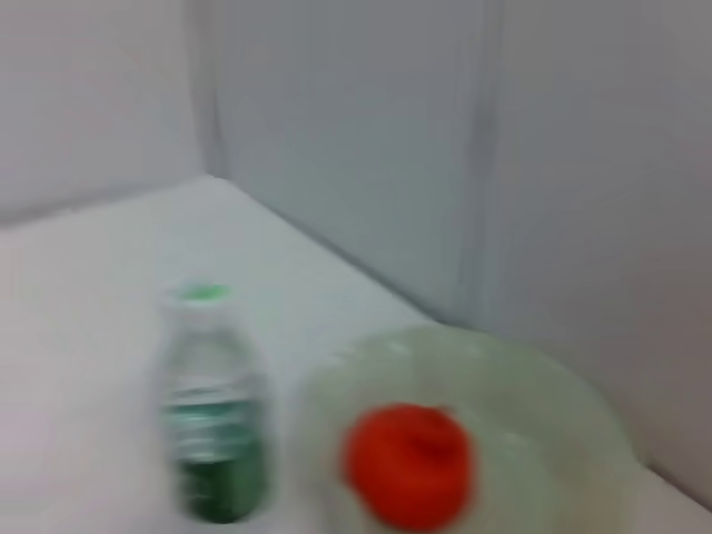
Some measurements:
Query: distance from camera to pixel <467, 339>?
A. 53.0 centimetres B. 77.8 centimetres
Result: A. 53.0 centimetres
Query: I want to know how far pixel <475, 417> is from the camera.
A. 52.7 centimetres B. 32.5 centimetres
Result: A. 52.7 centimetres
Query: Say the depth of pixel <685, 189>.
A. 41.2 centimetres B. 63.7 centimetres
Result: A. 41.2 centimetres
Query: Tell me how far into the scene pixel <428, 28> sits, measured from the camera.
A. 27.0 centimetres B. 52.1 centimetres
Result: B. 52.1 centimetres
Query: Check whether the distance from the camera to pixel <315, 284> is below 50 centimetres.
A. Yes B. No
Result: B. No
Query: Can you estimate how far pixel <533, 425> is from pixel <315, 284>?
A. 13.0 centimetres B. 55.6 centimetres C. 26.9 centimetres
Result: C. 26.9 centimetres
